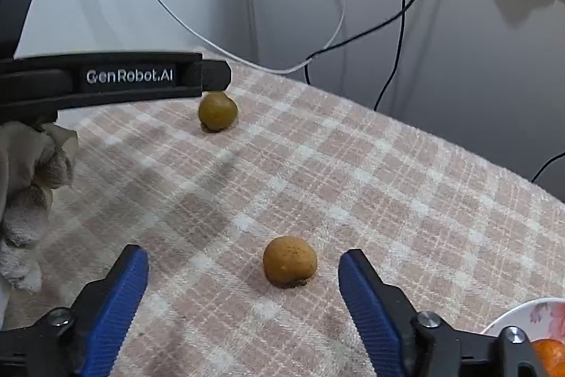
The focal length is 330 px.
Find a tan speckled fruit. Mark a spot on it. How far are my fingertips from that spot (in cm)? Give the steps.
Where the fingertips would meet: pixel (242, 257), depth ≈ 12.9 cm
Tan speckled fruit: pixel (289, 262), depth ≈ 17.0 cm
Forward = object depth - fingertip depth = 17.0 - 12.9 = 4.1 cm
Right of the fingertips ≈ 2.6 cm
Down from the fingertips ≈ 1.5 cm
Straight-line distance = sqrt(forward^2 + right^2 + down^2) = sqrt(4.1^2 + 2.6^2 + 1.5^2) = 5.1 cm
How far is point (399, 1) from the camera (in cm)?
31.9
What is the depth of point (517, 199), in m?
0.192
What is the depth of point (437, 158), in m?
0.231
